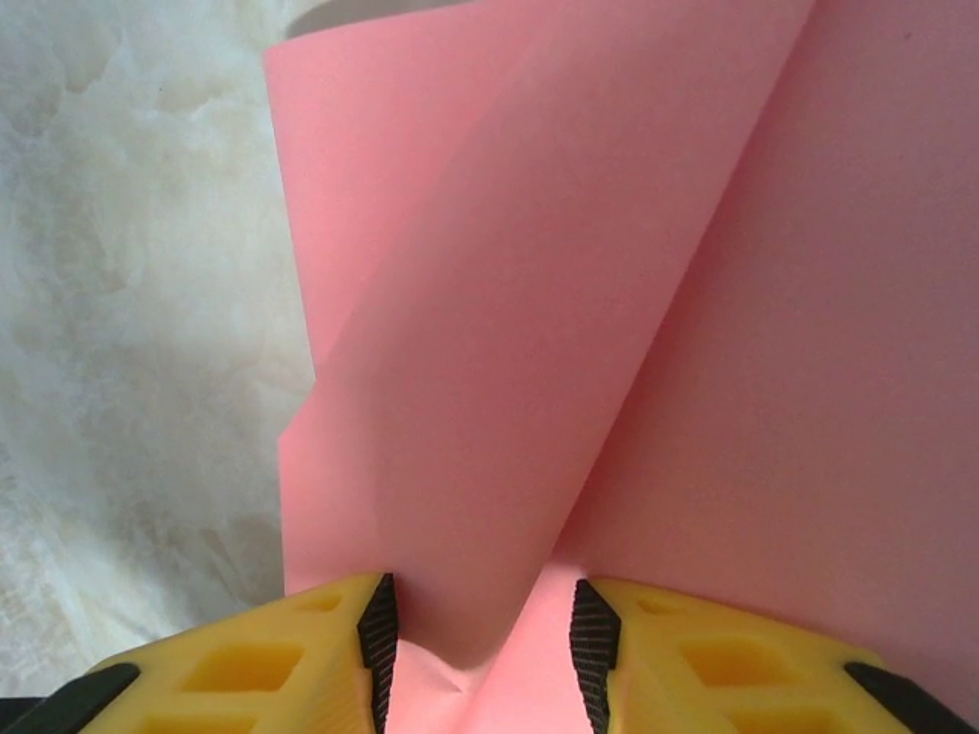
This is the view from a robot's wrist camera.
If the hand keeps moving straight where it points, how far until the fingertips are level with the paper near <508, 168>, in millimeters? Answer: about 9 mm
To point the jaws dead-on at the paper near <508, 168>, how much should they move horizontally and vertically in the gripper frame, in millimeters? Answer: right by 2 mm, up by 63 mm
